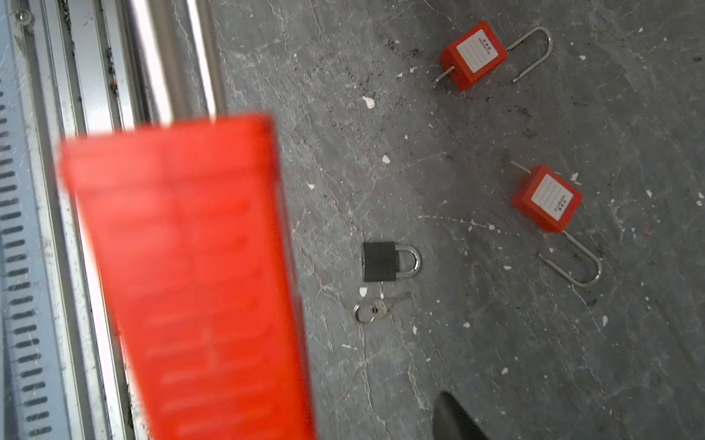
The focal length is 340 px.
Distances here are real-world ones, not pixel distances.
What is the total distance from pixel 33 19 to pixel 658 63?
583 mm

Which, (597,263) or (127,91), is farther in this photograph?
(597,263)

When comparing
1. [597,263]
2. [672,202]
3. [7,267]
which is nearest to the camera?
[7,267]

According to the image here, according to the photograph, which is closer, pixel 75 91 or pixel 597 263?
pixel 75 91

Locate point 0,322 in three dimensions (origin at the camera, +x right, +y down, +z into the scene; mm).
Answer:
(-284, 77, 265)

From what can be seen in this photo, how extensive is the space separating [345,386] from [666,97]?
1.328ft

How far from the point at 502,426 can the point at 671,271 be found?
0.212m

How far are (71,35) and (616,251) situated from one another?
0.532 m

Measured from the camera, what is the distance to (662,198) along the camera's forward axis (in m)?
0.347

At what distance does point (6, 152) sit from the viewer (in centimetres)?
27.2

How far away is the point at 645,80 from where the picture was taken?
35.2 centimetres

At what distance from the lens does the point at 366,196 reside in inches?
12.21

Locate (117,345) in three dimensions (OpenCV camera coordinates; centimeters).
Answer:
(-19.6, 9.8, 28.0)

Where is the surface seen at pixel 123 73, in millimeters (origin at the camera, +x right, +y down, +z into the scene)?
(-200, -120, 288)

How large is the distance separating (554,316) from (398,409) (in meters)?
0.163

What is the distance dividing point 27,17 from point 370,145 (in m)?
0.313

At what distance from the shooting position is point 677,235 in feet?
1.136

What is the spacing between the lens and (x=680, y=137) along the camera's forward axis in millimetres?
353

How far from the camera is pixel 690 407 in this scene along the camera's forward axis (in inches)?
13.32

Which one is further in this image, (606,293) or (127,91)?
(606,293)

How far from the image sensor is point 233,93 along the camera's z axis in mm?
300

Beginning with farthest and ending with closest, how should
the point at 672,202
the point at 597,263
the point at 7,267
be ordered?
the point at 672,202 → the point at 597,263 → the point at 7,267

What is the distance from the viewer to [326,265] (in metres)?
0.303
